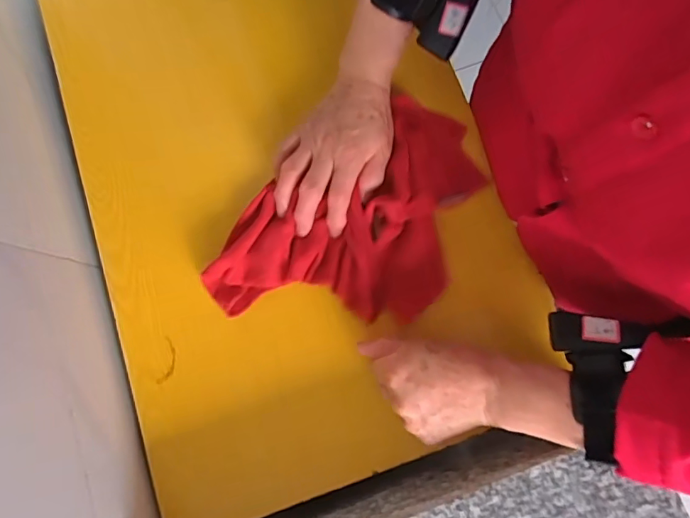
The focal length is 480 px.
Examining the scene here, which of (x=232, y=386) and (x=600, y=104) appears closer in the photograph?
(x=600, y=104)

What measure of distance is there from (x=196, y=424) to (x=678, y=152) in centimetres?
41.8

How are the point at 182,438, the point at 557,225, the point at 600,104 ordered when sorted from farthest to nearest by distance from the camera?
the point at 182,438, the point at 557,225, the point at 600,104

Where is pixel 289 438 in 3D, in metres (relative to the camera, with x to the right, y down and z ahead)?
(-0.050, 0.160, 0.449)

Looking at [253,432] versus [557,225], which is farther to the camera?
[253,432]

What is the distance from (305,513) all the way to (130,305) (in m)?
0.249

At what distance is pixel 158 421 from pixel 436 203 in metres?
0.323

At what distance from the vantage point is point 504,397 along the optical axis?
370 millimetres

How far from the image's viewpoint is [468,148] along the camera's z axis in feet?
1.567

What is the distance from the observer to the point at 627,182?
0.254m

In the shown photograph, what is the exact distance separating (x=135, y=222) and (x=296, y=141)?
18.4 cm

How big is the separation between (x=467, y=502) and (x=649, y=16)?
13.01 inches

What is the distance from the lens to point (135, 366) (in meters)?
0.457

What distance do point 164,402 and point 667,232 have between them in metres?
0.416

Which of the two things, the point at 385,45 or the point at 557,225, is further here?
the point at 385,45

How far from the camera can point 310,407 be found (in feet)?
1.493

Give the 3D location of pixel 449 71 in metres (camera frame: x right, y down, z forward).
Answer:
(0.107, -0.193, 0.480)

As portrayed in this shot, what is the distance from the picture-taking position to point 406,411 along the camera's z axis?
1.266ft

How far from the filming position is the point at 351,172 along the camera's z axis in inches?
17.45

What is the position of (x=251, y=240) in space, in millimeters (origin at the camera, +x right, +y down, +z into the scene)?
(-88, -19, 452)

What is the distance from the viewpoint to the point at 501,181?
0.438 meters

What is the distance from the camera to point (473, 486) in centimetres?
38.1

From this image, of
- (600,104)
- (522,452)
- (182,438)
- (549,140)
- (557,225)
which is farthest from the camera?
(182,438)
